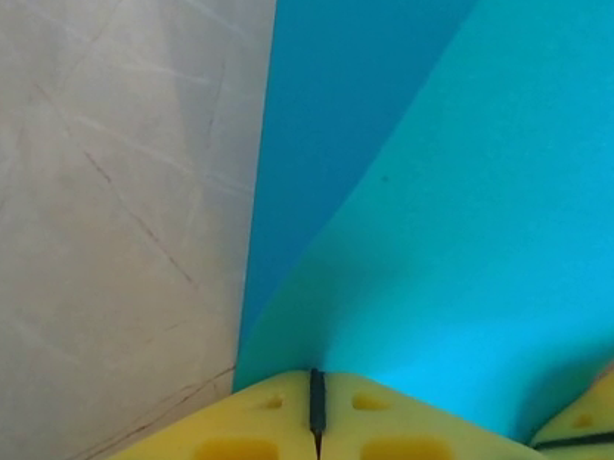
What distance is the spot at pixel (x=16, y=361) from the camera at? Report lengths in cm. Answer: The camera is 7.0 cm from the spot at pixel (x=16, y=361).
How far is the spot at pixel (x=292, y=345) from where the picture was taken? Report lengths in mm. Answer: 90 mm.
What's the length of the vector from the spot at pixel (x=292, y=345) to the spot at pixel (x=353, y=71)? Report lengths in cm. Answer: My estimate is 4.2 cm.
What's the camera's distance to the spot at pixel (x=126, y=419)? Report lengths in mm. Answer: The depth is 80 mm.
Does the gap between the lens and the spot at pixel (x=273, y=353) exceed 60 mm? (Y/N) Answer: Y
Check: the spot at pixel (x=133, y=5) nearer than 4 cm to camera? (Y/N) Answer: N
